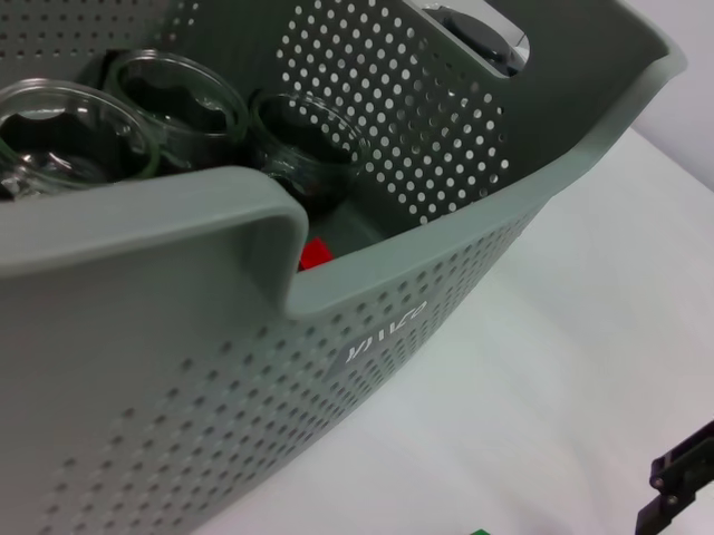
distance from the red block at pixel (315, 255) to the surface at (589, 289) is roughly 24.9 cm
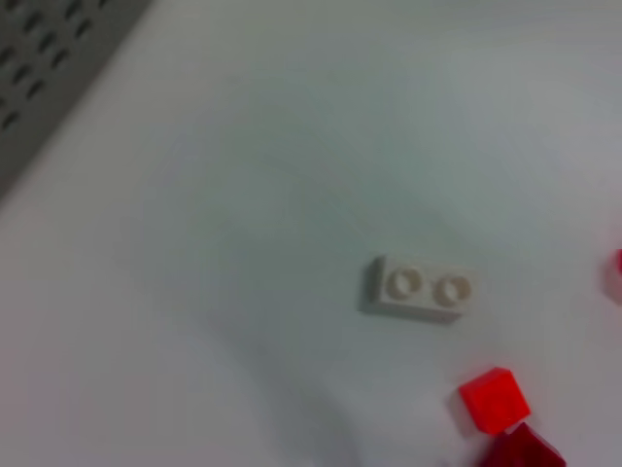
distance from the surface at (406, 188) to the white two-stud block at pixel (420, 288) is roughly 3.6 cm
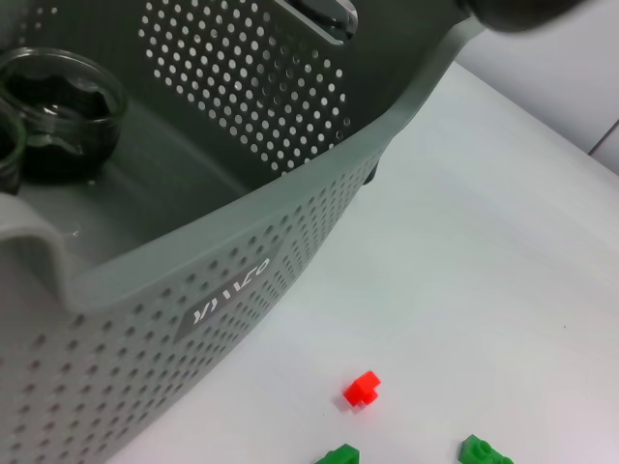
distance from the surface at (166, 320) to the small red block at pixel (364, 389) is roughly 17.8 cm
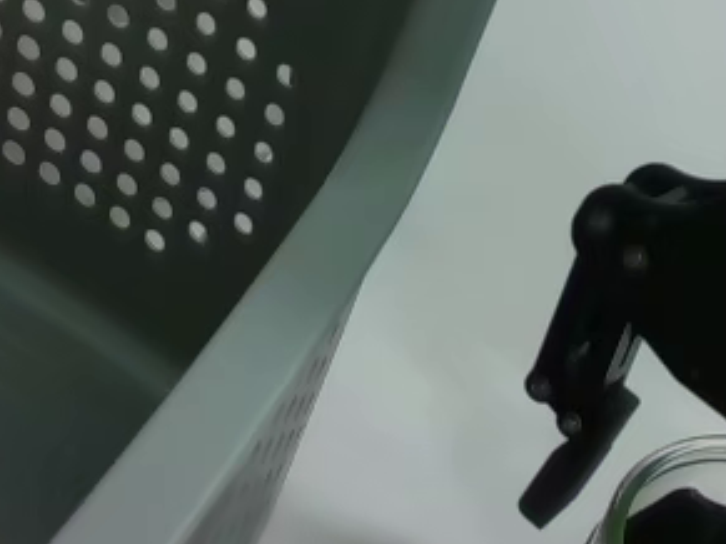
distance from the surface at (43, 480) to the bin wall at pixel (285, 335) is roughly 17.9 cm
